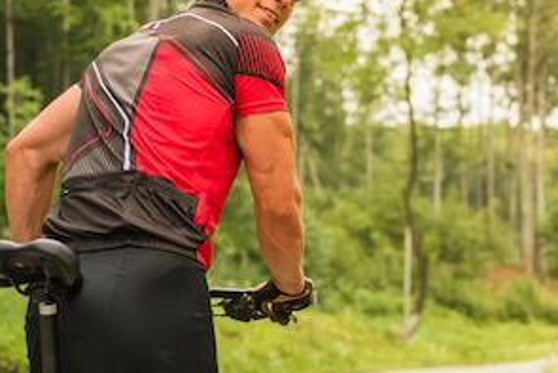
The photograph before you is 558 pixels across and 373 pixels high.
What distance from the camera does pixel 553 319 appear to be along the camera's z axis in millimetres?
38847

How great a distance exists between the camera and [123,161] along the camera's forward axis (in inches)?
91.0

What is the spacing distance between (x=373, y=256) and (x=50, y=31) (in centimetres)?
1510

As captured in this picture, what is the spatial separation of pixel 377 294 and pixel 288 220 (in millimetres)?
30349

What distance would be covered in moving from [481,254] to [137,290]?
40.4 metres

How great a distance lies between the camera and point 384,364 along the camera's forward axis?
77.4 feet

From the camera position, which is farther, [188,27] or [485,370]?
[485,370]

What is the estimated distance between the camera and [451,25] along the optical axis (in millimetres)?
27472

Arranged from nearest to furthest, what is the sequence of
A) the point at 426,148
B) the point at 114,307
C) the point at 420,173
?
the point at 114,307 → the point at 426,148 → the point at 420,173

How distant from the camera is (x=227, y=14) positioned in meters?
2.48

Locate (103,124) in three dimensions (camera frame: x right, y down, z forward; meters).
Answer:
(-0.42, -0.15, 2.38)

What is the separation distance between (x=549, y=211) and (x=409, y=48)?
25.1m

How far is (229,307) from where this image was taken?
293 centimetres

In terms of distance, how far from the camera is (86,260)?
2268 mm

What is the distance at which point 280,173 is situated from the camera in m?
2.38

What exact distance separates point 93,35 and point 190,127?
33040 millimetres

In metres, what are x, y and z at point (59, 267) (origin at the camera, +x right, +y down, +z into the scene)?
(-0.47, 0.18, 2.16)

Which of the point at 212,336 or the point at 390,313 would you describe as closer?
the point at 212,336

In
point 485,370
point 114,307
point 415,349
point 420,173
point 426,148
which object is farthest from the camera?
point 420,173

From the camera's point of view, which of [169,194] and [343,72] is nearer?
[169,194]

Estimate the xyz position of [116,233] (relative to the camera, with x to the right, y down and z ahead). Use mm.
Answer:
(-369, 108, 2261)

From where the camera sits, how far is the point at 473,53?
147ft

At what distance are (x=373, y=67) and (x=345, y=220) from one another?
37.7ft
